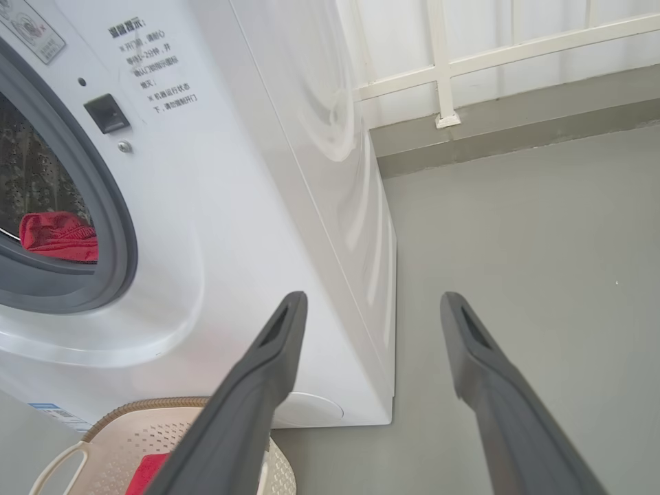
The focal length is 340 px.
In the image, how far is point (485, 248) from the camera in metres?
0.661

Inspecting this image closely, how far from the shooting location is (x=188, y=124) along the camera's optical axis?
0.212m

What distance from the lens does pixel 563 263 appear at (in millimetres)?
569

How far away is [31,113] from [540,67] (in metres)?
1.178

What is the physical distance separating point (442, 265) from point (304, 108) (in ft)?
1.539

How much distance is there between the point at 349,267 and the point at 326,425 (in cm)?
24.6

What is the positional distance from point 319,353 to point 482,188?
0.660m

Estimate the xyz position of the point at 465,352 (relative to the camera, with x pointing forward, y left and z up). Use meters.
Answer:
(0.074, -0.031, -0.024)

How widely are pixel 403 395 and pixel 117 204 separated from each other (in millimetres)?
433

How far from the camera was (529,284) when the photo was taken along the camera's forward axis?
561 millimetres

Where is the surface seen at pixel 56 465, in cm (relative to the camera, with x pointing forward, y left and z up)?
(43.0, 33.8, -26.9)

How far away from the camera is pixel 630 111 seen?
2.515 feet

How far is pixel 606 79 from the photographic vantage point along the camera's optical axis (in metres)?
0.882

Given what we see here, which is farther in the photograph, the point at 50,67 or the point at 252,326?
the point at 252,326

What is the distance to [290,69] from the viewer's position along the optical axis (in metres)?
0.285

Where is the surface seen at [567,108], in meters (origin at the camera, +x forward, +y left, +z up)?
(0.832, -0.635, 0.372)

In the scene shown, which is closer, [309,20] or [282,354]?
[282,354]

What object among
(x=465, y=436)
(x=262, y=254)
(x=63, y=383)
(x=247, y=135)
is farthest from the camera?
(x=63, y=383)

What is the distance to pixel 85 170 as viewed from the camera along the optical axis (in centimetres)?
26.7

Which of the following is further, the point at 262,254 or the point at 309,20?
the point at 309,20

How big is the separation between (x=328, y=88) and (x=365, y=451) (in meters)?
0.470

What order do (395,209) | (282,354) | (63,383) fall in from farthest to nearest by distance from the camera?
(395,209), (63,383), (282,354)

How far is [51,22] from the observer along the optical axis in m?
0.202
